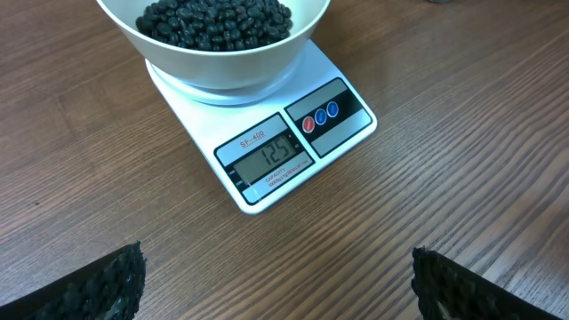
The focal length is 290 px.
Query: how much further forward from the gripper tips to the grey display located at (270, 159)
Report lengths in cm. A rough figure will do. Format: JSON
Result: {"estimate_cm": 15}
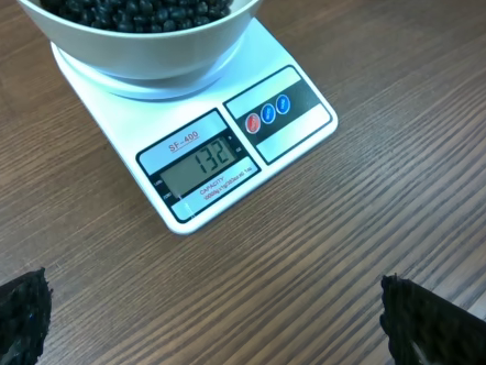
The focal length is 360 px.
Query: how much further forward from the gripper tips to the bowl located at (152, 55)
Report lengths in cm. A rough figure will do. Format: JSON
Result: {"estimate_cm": 12}
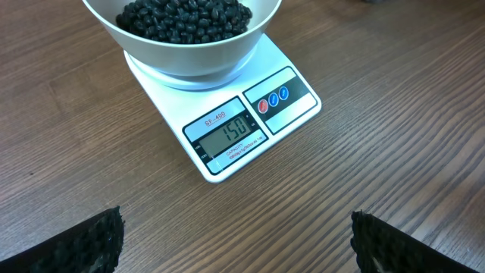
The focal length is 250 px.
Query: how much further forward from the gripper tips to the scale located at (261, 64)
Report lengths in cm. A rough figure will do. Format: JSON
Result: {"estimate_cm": 21}
